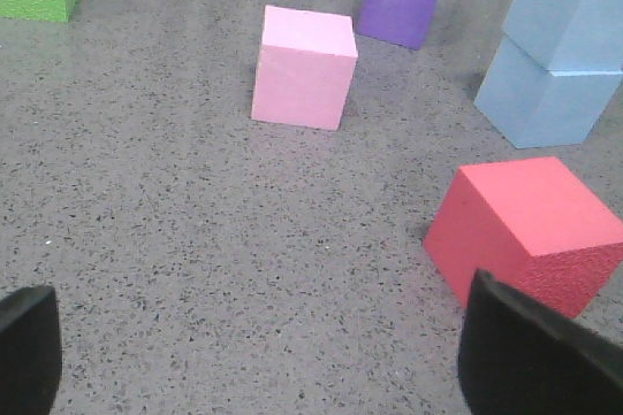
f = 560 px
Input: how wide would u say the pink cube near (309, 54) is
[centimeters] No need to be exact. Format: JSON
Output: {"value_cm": 6}
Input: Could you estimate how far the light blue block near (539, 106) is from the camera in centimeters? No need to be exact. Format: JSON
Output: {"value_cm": 39}
